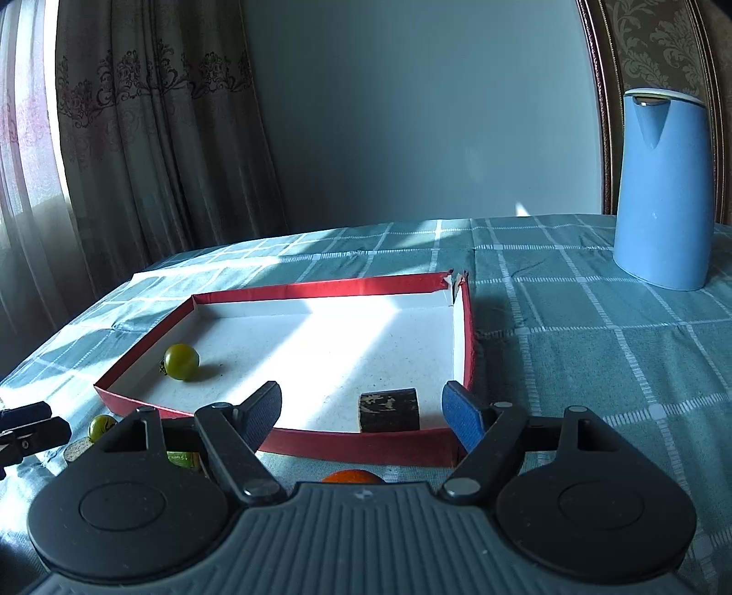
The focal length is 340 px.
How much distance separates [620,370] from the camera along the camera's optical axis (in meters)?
0.200

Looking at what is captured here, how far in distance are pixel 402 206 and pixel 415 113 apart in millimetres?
328

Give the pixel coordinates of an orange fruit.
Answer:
(352, 476)

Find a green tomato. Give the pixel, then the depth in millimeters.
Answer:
(181, 361), 277 millimeters

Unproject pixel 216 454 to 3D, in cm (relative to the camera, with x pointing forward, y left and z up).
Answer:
(6.6, 3.3, -3.3)

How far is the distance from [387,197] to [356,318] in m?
0.913

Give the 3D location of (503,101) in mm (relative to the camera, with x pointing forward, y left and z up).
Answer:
(811, -410, 595)

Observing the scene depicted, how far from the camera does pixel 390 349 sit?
0.284m

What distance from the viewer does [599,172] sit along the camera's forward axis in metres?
0.754

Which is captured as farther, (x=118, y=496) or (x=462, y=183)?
(x=462, y=183)

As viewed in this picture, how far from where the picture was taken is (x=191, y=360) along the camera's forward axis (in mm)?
282

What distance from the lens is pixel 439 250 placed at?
46.3 cm

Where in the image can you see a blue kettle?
[663, 187]

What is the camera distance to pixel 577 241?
1.388 ft

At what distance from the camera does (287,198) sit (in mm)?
1361

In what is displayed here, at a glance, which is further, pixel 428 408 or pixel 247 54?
pixel 247 54

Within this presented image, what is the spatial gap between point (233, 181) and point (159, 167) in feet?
1.160

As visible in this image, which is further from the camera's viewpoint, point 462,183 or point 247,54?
point 247,54

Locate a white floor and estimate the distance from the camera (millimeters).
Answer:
(324,389), 256 millimeters

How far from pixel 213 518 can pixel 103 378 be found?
30.7 centimetres

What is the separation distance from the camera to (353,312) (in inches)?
13.51
